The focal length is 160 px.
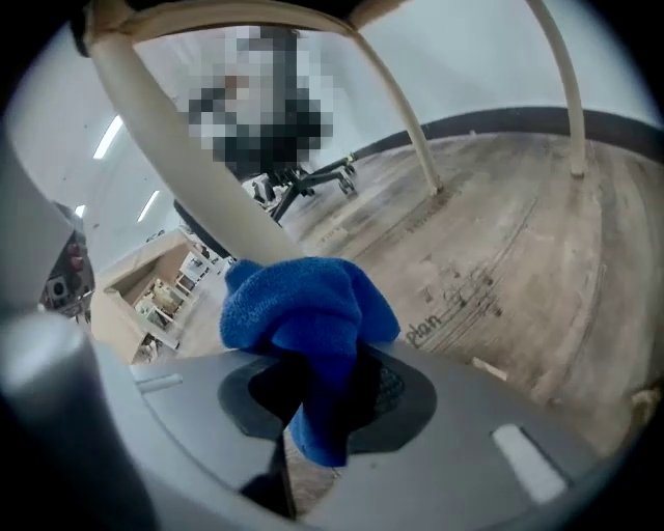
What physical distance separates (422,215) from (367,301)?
24.9 centimetres

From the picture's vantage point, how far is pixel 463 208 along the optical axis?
21.0 cm

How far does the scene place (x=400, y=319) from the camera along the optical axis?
0.538 ft

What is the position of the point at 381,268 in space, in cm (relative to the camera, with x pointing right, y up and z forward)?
(7.7, -1.0, 24.3)

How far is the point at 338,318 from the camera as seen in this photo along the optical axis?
88 millimetres

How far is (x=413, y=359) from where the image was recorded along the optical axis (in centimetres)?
6.9

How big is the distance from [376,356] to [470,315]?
0.117 metres

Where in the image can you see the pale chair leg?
[183, 156]

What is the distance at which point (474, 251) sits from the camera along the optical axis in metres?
0.156

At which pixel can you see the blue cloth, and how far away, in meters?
(306,308), 0.086 meters

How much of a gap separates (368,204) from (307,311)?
0.428 meters

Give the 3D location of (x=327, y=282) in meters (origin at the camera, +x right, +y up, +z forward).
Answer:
(-0.003, -0.012, 0.091)

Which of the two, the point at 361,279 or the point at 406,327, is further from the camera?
the point at 406,327

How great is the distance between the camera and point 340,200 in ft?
2.102

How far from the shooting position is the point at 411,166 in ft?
1.526

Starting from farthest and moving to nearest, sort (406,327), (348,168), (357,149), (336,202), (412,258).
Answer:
(357,149)
(348,168)
(336,202)
(412,258)
(406,327)

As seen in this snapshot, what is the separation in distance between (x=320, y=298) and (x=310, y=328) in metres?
0.018

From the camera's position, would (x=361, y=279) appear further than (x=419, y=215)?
No

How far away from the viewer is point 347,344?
85 mm
